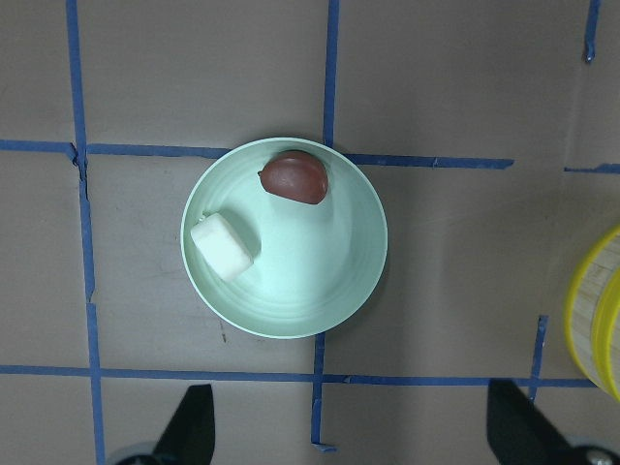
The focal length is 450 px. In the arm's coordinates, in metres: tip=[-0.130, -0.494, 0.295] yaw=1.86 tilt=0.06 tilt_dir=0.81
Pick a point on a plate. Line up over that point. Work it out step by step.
Plate: at (320, 254)
Spot straight below the gripper: (317, 242)
Error right in the image ~ 0.001 m
Error up in the image ~ -0.013 m
Image right, in the arm's axes = (cos(yaw), sin(yaw)) = (cos(1.86), sin(1.86)) = (-0.285, 0.958)
Image up, in the arm's axes = (-sin(yaw), cos(yaw)) = (-0.958, -0.285)
Move = error right * image right + error up * image up = 0.001 * (-0.285, 0.958) + (-0.013) * (-0.958, -0.285) = (0.012, 0.005) m
Target = tip + move = (-0.130, -0.494) + (0.012, 0.005) = (-0.118, -0.489) m
Distance to move = sqrt(0.012**2 + 0.005**2) = 0.013 m
Lined up already (within 0.02 m)? 0.013 < 0.02, so yes
